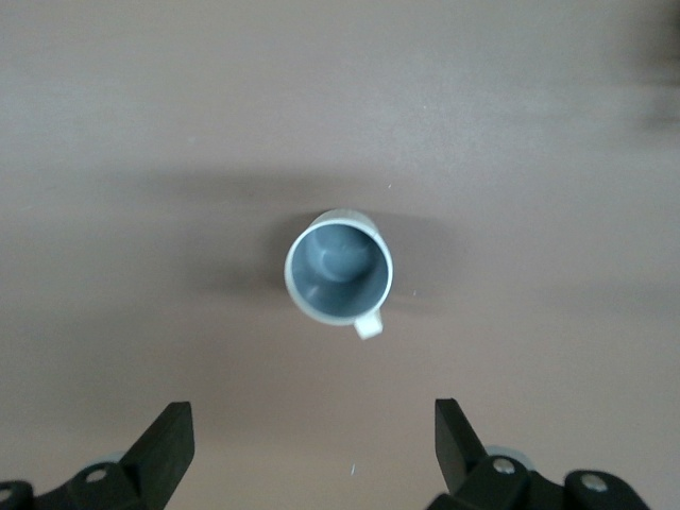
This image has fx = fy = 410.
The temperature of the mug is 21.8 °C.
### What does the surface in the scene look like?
It is a plain, smooth, greyish-beige surface with soft shadows on it.

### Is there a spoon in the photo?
No, there is no spoon in the photo.

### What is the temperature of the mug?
The mug's temperature is 21.8 °C.

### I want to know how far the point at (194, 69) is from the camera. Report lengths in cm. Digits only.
36.8

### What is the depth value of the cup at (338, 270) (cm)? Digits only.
40.4

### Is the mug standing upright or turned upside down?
The mug is standing upright with its open top facing the camera.

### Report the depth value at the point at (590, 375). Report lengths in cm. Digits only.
42.2

